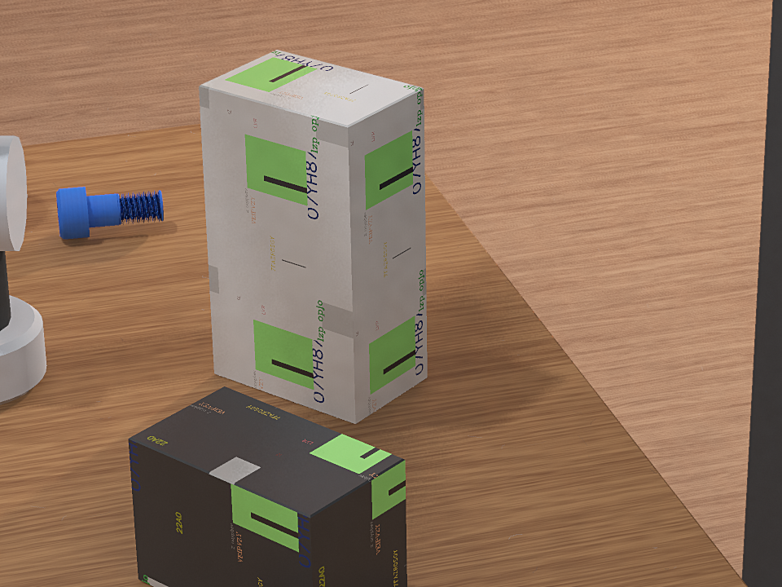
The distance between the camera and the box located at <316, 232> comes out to 4 ft.
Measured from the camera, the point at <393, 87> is 4 ft away.
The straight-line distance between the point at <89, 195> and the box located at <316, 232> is 1 ft.
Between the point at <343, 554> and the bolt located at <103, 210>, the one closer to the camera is the point at <343, 554>.
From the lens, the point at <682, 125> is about 11 ft away.
